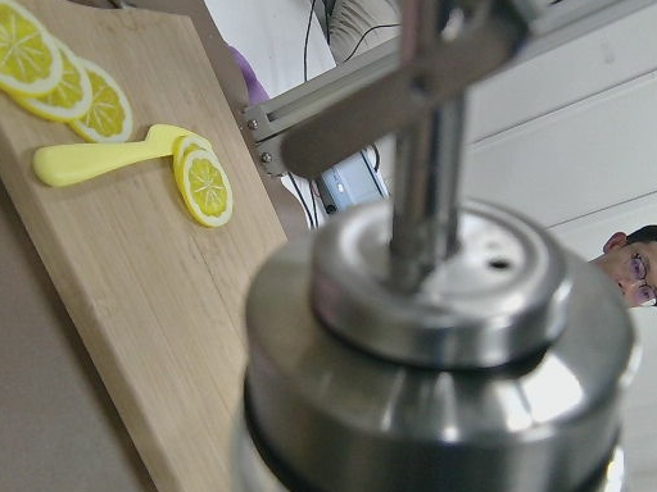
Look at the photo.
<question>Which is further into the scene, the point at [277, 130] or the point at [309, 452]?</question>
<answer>the point at [277, 130]</answer>
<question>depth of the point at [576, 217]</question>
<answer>roughly 228.6 cm</answer>
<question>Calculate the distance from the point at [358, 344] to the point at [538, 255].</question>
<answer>roughly 5.4 cm</answer>
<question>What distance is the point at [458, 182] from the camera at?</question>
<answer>roughly 14.4 cm</answer>
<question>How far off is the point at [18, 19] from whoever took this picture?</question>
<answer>roughly 32.4 cm</answer>
